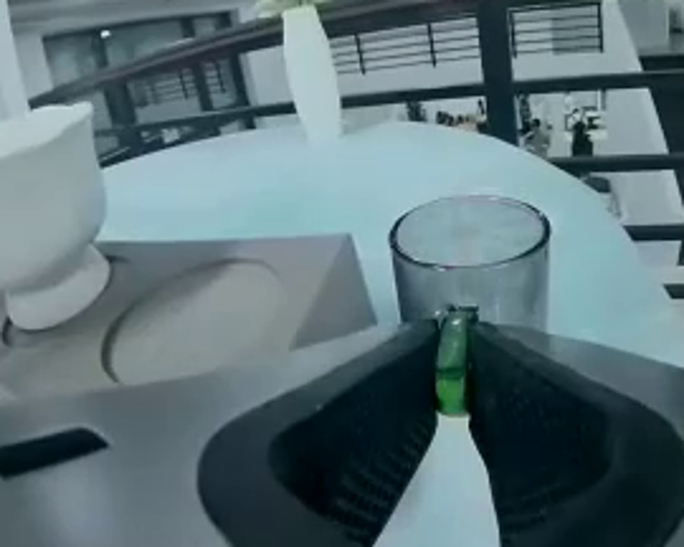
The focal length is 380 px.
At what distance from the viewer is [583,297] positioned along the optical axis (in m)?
0.193

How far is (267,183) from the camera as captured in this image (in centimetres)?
47.9

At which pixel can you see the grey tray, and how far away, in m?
(239, 310), 0.166 m

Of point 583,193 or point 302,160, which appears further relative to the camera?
point 302,160

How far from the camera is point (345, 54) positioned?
564.3cm

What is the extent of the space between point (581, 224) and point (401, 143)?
11.92 inches

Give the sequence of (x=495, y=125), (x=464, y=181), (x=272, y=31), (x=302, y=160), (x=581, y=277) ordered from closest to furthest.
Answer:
(x=581, y=277) < (x=464, y=181) < (x=302, y=160) < (x=495, y=125) < (x=272, y=31)

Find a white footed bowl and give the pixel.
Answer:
[13,206]

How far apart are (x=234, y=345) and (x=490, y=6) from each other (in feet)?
2.282

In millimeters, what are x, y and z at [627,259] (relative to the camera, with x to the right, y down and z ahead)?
(175, 2, 202)

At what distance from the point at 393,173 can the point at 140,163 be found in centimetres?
56.7

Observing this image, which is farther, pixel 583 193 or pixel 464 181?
pixel 464 181

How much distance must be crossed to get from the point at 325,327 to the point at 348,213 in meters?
0.209

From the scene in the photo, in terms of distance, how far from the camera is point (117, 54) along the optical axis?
4.463 meters

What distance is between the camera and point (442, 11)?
0.585m

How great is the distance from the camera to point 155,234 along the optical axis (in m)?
0.424

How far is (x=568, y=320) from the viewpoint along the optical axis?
0.186 meters

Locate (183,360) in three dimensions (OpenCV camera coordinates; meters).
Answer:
(-0.058, 0.033, 0.149)

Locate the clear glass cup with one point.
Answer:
(467, 254)

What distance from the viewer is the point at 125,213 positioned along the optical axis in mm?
502
